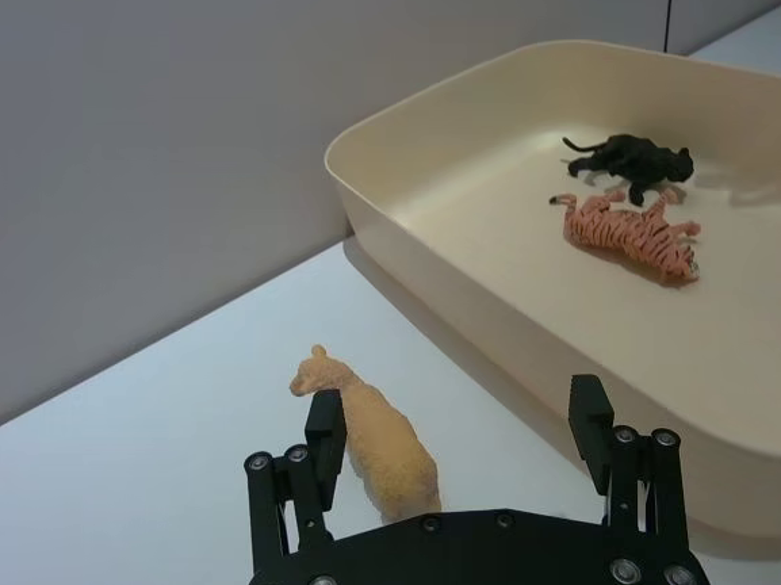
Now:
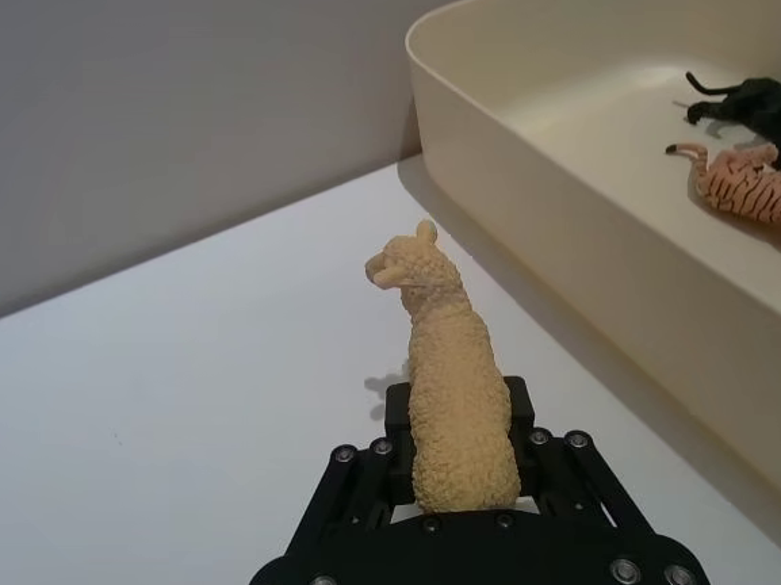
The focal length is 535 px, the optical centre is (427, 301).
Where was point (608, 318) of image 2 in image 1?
[478, 339]
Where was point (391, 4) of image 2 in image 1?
[310, 134]
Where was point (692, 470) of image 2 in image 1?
[542, 442]
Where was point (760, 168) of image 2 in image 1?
[605, 209]
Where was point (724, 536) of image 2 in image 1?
[561, 486]
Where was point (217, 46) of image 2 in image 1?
[186, 186]
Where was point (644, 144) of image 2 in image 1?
[530, 201]
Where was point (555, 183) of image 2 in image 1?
[419, 248]
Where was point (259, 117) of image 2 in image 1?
[225, 226]
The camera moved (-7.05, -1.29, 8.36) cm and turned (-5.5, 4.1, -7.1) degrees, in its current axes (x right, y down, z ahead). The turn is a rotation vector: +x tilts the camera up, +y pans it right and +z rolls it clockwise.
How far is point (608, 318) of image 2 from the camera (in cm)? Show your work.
Same point in image 1: (478, 339)
Lens distortion: small
With the camera's turn undone = (478, 339) rotated by (5.5, -4.1, 7.1) degrees = (438, 291)
Parallax in x = 438 - 608 = -170 px
Pixels from centre = 438 - 427 = 11 px
Depth = (focal length · move right - pixels from centre · move ahead) / parallax = (535 · (-7.05) - 11 · 8.36) / (-170) = (-3771.75 - 91.96) / (-170) = -3863.71 / (-170) = 22.7 cm
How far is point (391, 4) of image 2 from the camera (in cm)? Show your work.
Same point in image 1: (310, 134)
Lens distortion: small
With the camera's turn undone = (310, 134) rotated by (5.5, -4.1, 7.1) degrees = (290, 56)
Parallax in x = 290 - 391 = -101 px
Pixels from centre = 290 - 427 = -137 px
Depth = (focal length · move right - pixels from centre · move ahead) / parallax = (535 · (-7.05) - (-137) · 8.36) / (-101) = (-3771.75 - (-1145.32)) / (-101) = -2626.43 / (-101) = 26.0 cm
